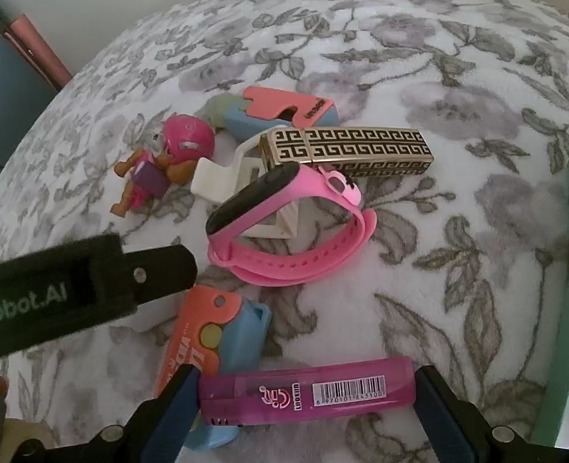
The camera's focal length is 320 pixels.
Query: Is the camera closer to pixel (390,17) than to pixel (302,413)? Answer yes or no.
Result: no
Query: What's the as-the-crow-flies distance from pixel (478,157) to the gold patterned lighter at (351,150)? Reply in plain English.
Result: Close to 2.9 inches.
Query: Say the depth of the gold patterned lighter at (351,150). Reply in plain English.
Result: About 5.3 inches from the camera.
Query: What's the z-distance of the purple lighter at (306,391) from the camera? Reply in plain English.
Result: Around 4.0 inches.
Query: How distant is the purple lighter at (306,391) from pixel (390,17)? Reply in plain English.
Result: It's about 12.1 inches.
